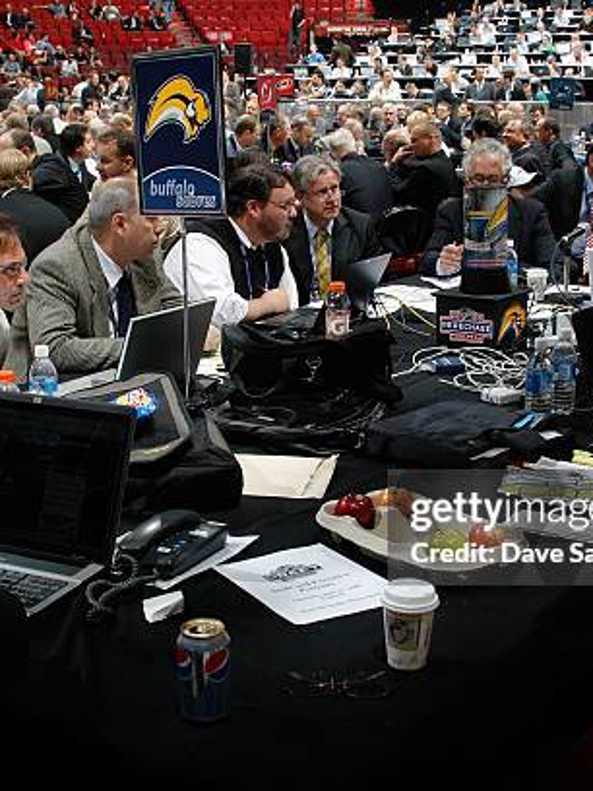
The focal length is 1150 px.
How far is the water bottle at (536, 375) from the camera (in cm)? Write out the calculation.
Opposite edges: (538, 338), (538, 413)
Real size ≈ 22.2 cm
Size in pixels = 413 - 338 = 75 px
Depth = focal length · real size / size in pixels = 1150 · 22.2 / 75 = 340.4 cm
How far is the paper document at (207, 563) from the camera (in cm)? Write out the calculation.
Opposite edges: (161, 590), (249, 535)
Real size ≈ 21.6 cm
Size in pixels = √((249 - 161)² + (590 - 535)²) = 104 px
Depth = focal length · real size / size in pixels = 1150 · 21.6 / 104 = 238.8 cm
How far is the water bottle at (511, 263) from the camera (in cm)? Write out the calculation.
Opposite edges: (512, 239), (512, 289)
Real size ≈ 19.3 cm
Size in pixels = 289 - 239 = 50 px
Depth = focal length · real size / size in pixels = 1150 · 19.3 / 50 = 443.9 cm
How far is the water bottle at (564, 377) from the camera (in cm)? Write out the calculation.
Opposite edges: (565, 329), (566, 414)
Real size ≈ 25.0 cm
Size in pixels = √((566 - 565)² + (414 - 329)²) = 85 px
Depth = focal length · real size / size in pixels = 1150 · 25.0 / 85 = 338.2 cm
